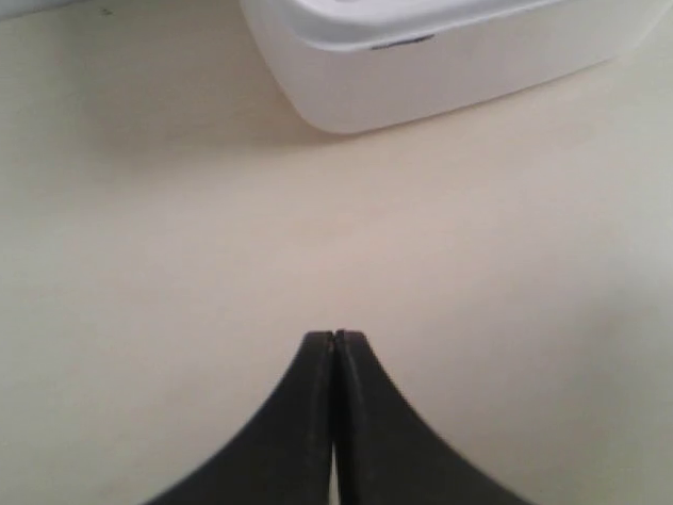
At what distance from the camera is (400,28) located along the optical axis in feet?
0.536

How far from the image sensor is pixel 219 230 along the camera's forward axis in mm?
199

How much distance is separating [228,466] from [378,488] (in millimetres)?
19

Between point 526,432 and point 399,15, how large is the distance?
14.0 centimetres

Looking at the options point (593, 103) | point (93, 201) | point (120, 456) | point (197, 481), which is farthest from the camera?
point (593, 103)

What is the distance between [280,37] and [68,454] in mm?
147

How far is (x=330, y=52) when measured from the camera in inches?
6.37

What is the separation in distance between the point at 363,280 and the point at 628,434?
100mm

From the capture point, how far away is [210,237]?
0.650 feet

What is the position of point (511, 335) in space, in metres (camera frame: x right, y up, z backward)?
(0.062, -0.029, -0.189)

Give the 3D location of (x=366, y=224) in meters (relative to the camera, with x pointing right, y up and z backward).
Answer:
(0.012, 0.011, -0.204)

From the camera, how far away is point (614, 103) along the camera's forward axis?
0.236m

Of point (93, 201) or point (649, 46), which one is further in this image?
point (649, 46)

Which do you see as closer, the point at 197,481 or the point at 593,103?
the point at 197,481

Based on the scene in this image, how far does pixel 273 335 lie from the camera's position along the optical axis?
184mm

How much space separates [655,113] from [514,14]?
0.102 metres

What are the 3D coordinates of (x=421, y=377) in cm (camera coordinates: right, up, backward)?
(2.9, -4.2, -18.1)

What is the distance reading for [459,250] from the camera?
201 millimetres

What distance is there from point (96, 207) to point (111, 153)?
0.081 feet

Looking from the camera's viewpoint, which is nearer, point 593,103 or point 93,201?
point 93,201

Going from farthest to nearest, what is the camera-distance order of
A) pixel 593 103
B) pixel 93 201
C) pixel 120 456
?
1. pixel 593 103
2. pixel 93 201
3. pixel 120 456

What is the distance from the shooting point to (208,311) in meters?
0.186

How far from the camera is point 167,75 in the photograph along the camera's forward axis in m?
0.229
